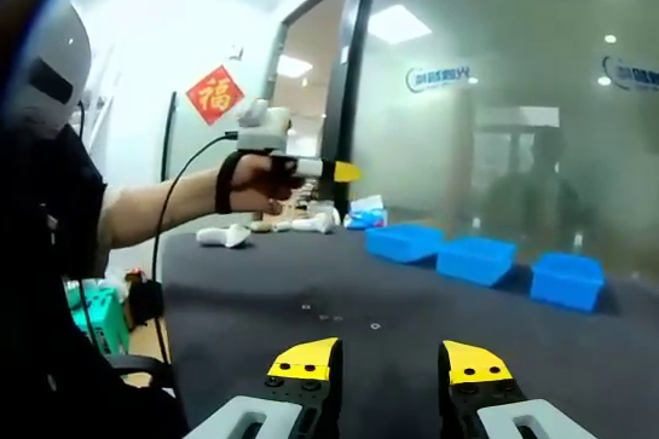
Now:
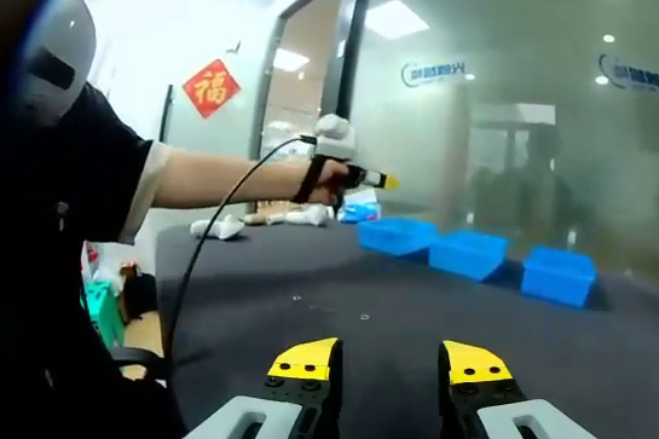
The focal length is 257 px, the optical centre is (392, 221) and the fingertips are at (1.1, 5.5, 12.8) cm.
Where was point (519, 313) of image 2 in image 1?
[527, 318]
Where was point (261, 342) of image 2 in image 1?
[267, 348]
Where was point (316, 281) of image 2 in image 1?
[323, 288]
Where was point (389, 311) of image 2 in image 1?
[398, 319]
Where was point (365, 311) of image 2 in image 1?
[374, 319]
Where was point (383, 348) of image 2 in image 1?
[388, 353]
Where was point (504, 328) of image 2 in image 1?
[513, 333]
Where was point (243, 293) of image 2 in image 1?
[249, 300]
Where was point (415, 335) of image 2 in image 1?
[420, 340]
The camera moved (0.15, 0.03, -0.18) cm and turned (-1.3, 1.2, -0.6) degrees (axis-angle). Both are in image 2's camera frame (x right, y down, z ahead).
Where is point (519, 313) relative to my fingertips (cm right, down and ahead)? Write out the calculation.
Match in image 1: (527, 318)
Lens distortion: too large to triangulate
Estimated depth ≈ 28.8 cm
Right of the camera ≈ 16.4 cm
Down from the camera ≈ 11.9 cm
From the fingertips = (right, down, depth) − fingertips = (16.4, 11.9, 28.8) − (1.1, 5.5, 12.8) = (15.3, 6.4, 16.0) cm
Is that point where the fingertips would close? no
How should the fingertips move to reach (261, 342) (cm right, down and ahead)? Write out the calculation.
Match in image 1: (267, 348)
Lens distortion: too large to triangulate
Estimated depth ≈ 19.2 cm
Right of the camera ≈ -11.8 cm
Down from the camera ≈ 11.0 cm
From the fingertips = (right, down, depth) − fingertips = (-11.8, 11.0, 19.2) − (1.1, 5.5, 12.8) = (-12.9, 5.5, 6.4) cm
Is that point where the fingertips would close? no
